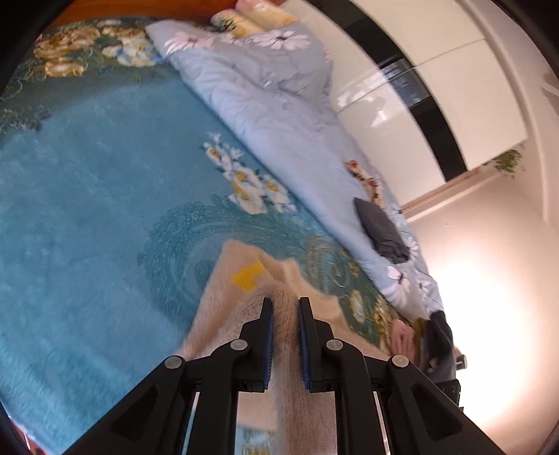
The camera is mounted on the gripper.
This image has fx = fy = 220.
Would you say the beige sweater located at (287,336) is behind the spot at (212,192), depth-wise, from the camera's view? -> no
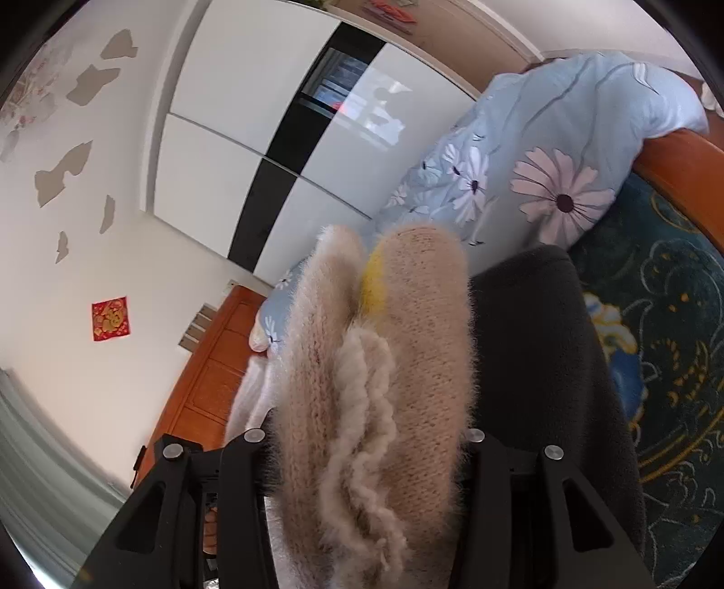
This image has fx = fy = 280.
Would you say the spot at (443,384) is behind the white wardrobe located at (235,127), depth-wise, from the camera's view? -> no
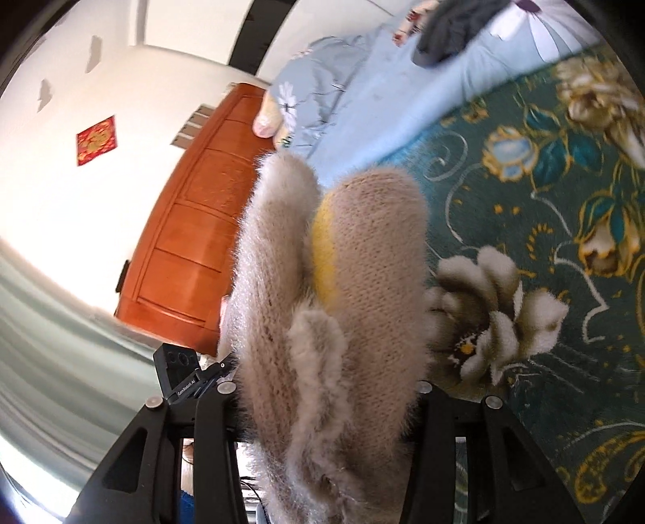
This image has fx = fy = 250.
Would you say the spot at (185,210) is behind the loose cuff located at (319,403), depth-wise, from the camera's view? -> yes
